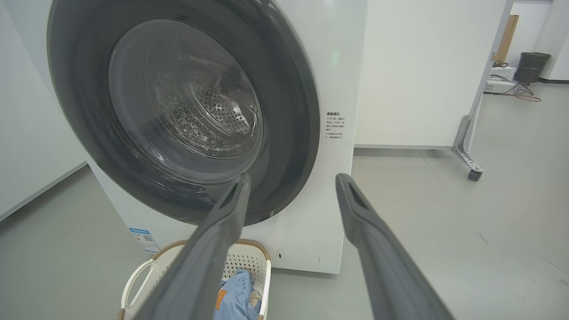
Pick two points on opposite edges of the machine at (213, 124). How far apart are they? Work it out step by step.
True span ≈ 53.9 cm
Edge pixels: (63, 111), (354, 137)
Apparent span = √((354 − 63)² + (137 − 111)²) = 292 px
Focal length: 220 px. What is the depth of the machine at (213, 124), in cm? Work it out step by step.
Distance from the camera = focal length × true span ÷ apparent span = 220 × 53.9 ÷ 292 = 40.6 cm
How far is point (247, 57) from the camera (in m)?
0.30
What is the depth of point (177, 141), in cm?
47.2
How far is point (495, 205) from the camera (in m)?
0.76
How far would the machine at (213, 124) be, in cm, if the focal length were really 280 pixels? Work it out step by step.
Distance from the camera = focal length × true span ÷ apparent span = 280 × 53.9 ÷ 292 = 51.7 cm
